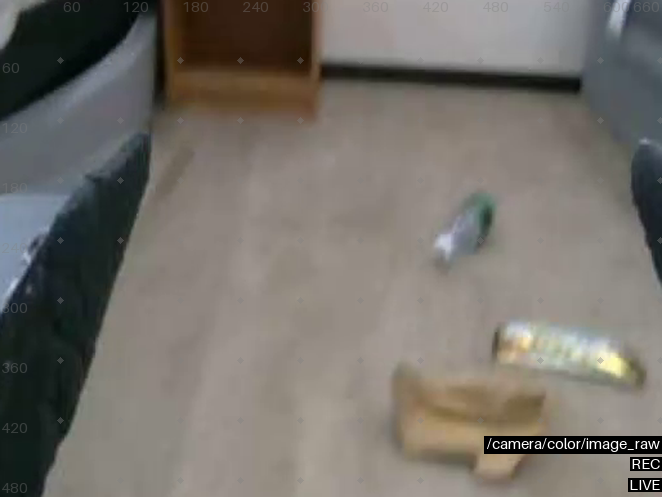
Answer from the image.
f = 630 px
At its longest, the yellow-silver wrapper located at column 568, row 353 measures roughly 0.21 meters.
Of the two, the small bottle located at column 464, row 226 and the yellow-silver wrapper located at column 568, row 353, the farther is the small bottle.
